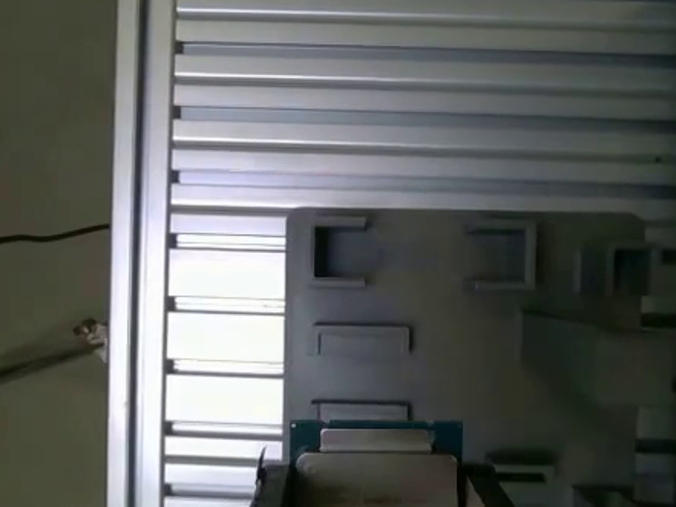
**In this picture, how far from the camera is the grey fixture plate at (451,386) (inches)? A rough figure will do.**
14 in

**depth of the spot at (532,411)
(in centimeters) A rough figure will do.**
37 cm

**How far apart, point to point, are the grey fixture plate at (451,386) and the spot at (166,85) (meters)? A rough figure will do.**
0.26 m

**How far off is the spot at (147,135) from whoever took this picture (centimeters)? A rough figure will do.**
39 cm

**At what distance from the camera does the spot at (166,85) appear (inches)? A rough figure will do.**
15 in

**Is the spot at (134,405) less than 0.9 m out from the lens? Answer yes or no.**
yes

